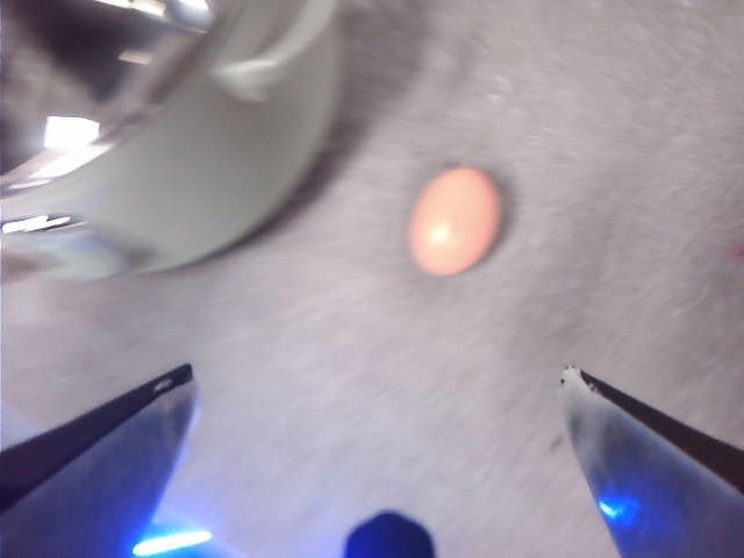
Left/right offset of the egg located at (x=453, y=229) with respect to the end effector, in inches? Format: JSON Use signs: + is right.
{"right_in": 1.5}

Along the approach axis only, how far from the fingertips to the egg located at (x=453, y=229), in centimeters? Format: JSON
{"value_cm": 14.9}

